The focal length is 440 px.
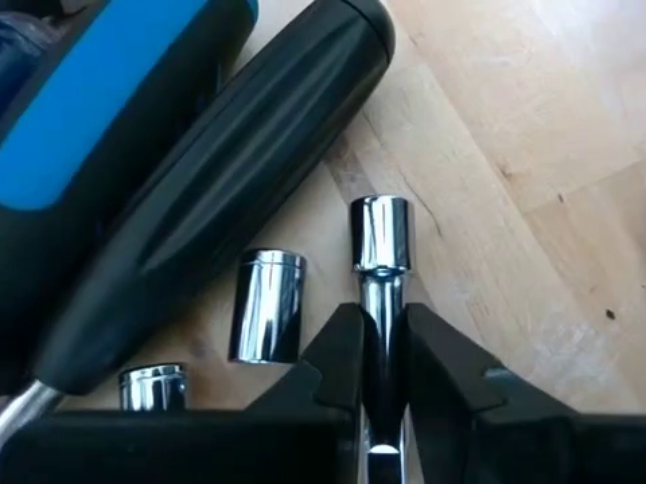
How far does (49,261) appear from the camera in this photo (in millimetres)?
87

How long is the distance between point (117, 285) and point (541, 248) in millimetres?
102

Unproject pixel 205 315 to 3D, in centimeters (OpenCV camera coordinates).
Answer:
(-2.9, 1.8, 10.7)

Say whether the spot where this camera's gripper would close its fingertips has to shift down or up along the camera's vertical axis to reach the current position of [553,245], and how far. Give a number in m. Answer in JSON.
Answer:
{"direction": "up", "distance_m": 0.018}

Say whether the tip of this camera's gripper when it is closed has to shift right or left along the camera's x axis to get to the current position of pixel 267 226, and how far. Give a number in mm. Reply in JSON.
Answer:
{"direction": "left", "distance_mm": 30}

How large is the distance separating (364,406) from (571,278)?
0.064 m

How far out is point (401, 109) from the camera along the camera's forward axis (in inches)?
4.82

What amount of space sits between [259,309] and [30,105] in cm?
6.1

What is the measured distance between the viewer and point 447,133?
0.121 m

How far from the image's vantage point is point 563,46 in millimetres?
129

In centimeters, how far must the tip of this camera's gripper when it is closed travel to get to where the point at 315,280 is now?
2.0

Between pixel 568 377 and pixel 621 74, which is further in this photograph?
pixel 621 74

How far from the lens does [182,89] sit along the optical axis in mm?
100

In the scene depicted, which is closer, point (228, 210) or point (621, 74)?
point (228, 210)

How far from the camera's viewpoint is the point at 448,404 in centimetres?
6.6

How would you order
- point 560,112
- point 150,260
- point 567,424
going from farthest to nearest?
point 560,112 > point 150,260 > point 567,424

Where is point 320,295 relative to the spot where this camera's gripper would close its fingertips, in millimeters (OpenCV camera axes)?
(-16, -6, 0)

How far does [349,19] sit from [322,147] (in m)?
0.029

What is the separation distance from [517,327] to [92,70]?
113 mm

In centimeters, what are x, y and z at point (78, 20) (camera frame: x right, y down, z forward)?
(-5.2, -4.7, 9.5)

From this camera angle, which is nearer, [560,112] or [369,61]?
[369,61]

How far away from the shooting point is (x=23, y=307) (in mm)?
87

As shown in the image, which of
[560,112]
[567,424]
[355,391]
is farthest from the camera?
[560,112]

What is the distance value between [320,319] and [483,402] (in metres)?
0.053

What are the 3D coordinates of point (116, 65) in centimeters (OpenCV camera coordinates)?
(-4.3, -3.7, 9.3)

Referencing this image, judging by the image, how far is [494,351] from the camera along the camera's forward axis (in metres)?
0.106

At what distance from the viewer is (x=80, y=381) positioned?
0.089 m
